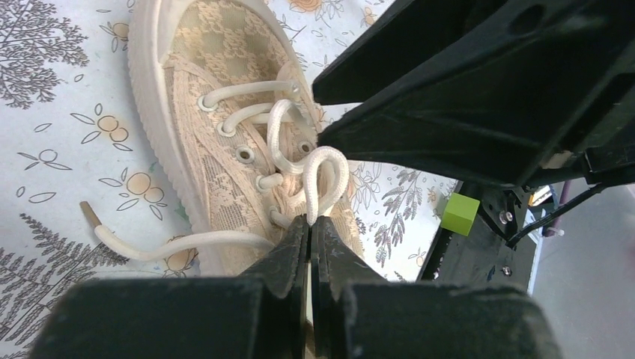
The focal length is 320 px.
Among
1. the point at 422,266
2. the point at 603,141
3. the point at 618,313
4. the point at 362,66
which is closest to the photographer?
the point at 603,141

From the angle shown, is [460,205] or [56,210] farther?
[460,205]

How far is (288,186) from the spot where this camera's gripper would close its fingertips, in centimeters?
2.1

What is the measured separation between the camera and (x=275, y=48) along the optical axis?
0.186 metres

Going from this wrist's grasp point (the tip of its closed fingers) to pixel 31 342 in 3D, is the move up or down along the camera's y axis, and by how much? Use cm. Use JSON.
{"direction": "down", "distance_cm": 5.1}

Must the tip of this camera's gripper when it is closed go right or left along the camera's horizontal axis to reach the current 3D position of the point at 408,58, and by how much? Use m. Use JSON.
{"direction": "right", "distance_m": 0.042}

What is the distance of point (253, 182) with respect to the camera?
0.466 ft

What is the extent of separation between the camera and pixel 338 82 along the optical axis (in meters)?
0.149

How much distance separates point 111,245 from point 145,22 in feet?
0.367

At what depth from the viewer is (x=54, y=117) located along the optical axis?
0.163 meters

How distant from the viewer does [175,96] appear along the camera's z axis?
0.146 meters

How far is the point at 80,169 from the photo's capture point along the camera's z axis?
16.3cm

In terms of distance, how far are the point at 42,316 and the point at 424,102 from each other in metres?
0.185

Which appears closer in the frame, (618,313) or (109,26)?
(109,26)

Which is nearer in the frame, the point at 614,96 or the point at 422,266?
the point at 614,96

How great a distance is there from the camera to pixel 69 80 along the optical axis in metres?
0.170

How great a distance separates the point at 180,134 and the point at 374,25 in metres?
0.097

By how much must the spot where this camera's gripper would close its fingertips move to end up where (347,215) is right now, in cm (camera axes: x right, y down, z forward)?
(1.7, -0.2, 1.9)

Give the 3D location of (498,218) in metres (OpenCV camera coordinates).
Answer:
(0.184, 0.037, 0.329)

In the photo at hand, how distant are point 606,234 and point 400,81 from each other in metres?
0.560

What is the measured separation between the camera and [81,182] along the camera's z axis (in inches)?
6.37

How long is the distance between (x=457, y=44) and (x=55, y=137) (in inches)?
7.39

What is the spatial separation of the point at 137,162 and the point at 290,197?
0.307 ft

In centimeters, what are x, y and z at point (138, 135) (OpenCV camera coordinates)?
(-10.2, -2.7, 18.2)

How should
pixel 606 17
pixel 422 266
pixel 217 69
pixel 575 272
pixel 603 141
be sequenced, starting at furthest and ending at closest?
pixel 575 272
pixel 422 266
pixel 217 69
pixel 603 141
pixel 606 17

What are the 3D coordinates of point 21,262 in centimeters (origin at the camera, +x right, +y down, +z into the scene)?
(-13.4, 3.6, 14.3)

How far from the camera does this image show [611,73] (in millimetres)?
85
